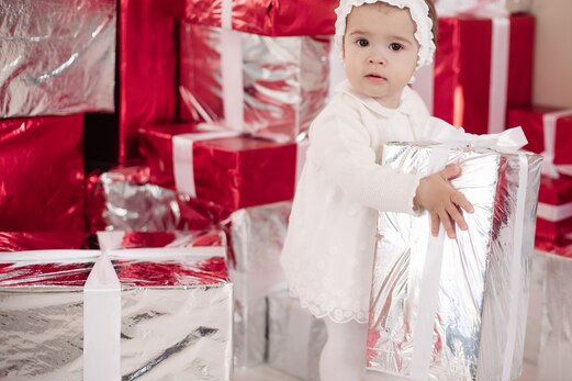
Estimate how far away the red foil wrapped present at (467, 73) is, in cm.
186.5
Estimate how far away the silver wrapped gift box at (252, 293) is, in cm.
166.3
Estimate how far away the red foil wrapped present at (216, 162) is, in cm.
163.9
